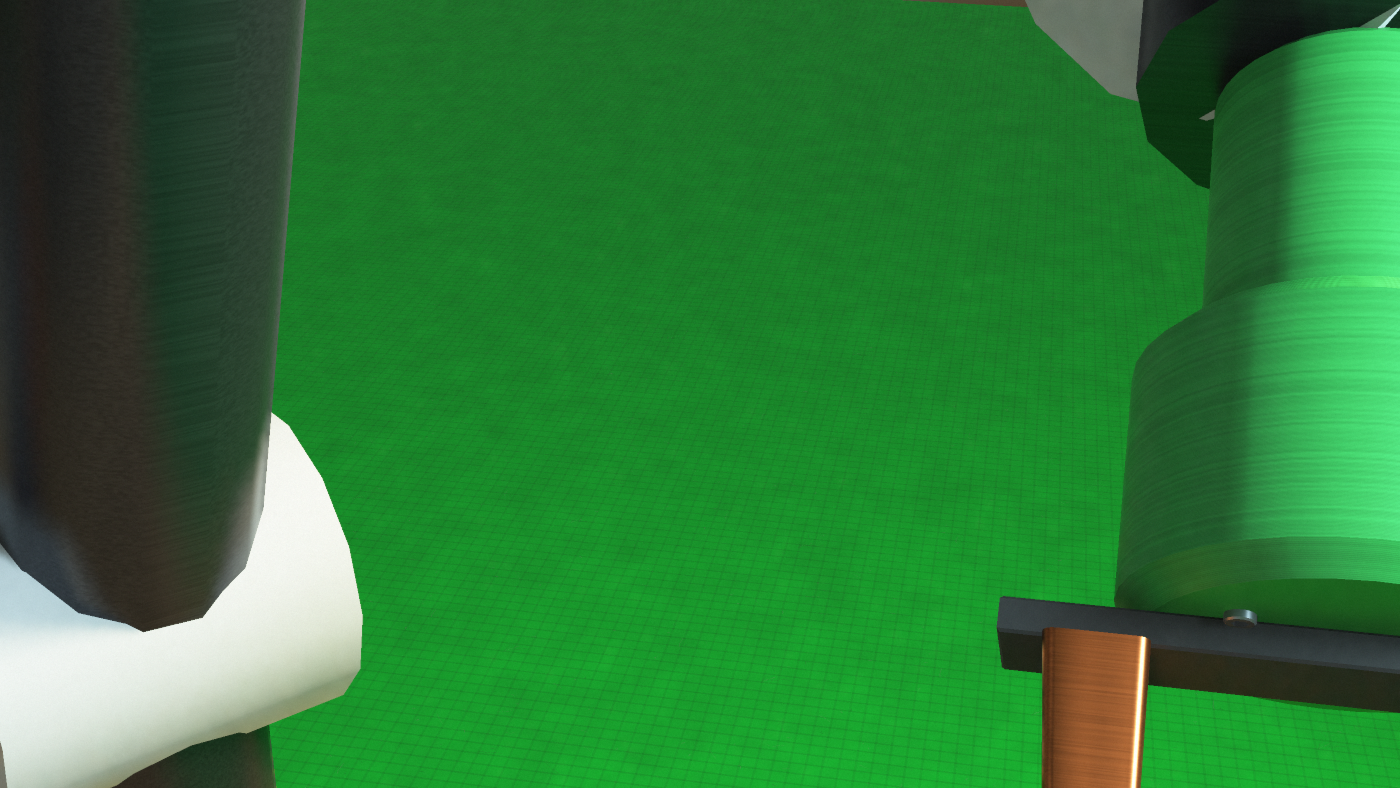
Operator: Depth to the spot at (882, 136), please. A rough figure will do.
Robot: 3.6 m
Operator: Of the spot at (638, 149) and the spot at (482, 670), which has the smaller depth?
Robot: the spot at (482, 670)
Operator: hey which is further back, the spot at (242, 737) or the spot at (1374, 433)
Robot: the spot at (242, 737)
